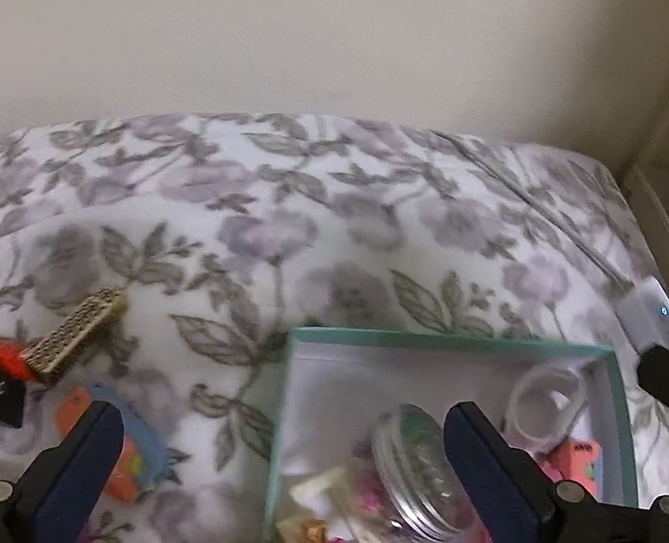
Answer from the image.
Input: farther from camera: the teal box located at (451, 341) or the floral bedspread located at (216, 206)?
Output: floral bedspread
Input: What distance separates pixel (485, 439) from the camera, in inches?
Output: 3.6
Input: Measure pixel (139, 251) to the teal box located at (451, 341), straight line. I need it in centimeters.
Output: 22.0
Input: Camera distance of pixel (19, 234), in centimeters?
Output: 26.6
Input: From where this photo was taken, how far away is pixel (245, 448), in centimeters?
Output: 21.1
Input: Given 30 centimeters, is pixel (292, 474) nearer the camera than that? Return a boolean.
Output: true
